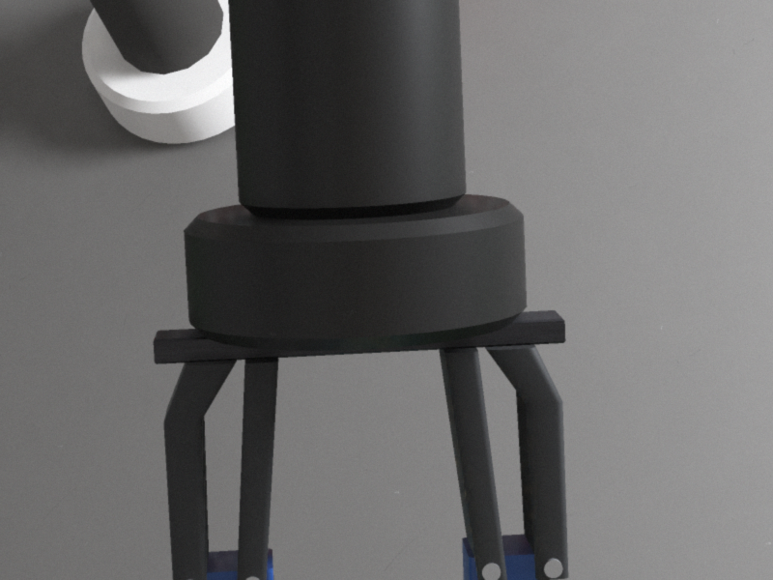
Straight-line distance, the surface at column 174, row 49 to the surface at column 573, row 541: 28.6 cm.
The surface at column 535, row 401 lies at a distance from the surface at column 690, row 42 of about 48.2 cm.
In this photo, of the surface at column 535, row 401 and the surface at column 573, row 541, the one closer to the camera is the surface at column 535, row 401.
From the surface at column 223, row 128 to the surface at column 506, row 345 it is 49.2 cm.
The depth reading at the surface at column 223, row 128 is 98.1 cm.
